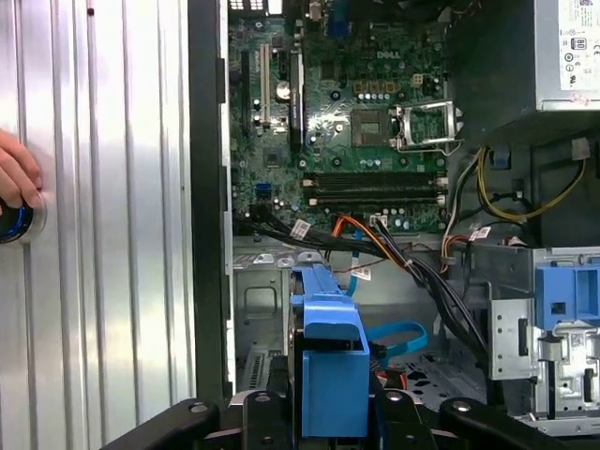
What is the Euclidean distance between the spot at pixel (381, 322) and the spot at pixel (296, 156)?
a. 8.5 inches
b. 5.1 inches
a
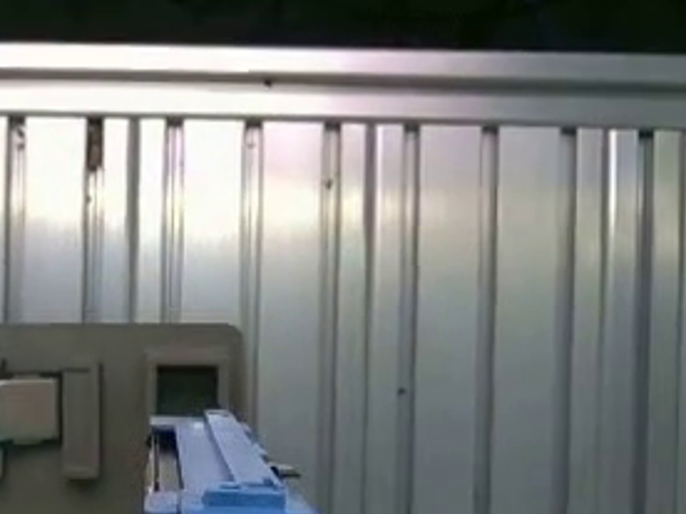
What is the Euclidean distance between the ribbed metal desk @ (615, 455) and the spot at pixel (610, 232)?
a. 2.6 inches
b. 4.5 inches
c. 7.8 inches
b
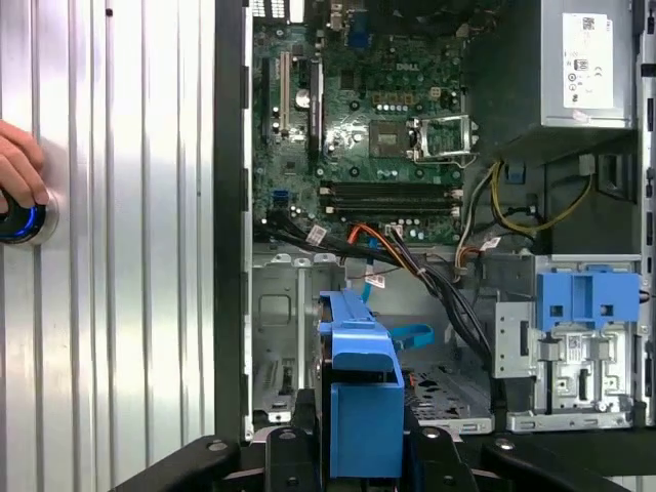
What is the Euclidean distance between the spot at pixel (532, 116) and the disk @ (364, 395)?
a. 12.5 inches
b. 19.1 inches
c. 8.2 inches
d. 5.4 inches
a
